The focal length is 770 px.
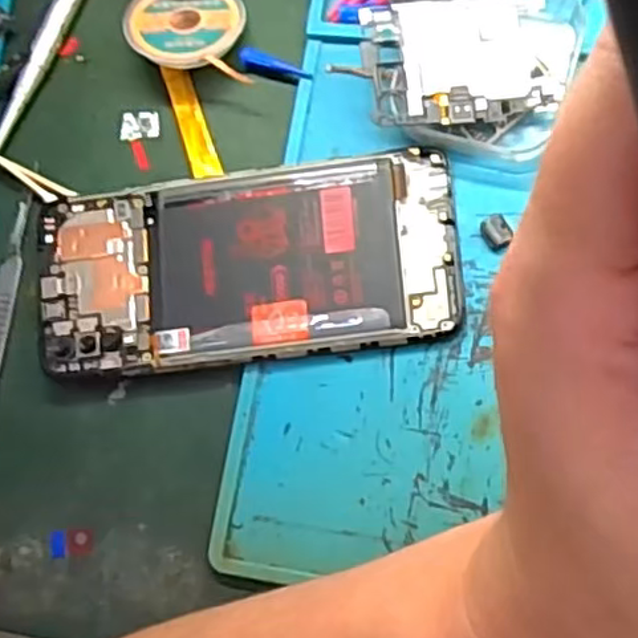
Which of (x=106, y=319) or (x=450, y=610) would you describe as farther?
(x=106, y=319)

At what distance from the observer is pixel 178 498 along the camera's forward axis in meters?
0.29

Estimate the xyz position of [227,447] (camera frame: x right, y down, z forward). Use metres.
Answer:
(-0.032, 0.048, 0.286)

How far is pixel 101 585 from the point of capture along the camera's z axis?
0.29 metres

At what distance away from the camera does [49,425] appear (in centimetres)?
30.8

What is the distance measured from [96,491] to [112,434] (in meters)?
0.02

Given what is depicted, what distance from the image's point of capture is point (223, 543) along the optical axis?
277mm

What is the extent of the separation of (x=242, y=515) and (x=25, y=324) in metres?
0.11

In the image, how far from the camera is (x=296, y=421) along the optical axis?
0.28m

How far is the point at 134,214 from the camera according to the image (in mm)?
312

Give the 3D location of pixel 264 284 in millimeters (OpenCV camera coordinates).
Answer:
(-18, -11, 288)

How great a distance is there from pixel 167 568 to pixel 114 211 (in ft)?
0.44

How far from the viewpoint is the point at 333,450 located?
10.88 inches

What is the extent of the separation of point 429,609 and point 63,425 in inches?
7.45

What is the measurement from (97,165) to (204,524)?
0.498 feet

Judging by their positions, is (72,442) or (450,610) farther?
(72,442)

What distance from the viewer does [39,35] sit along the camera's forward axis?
34.9 centimetres

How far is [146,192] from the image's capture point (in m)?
0.31

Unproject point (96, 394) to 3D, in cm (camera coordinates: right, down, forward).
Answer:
(-8.2, 3.1, 30.6)

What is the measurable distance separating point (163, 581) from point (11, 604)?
62mm
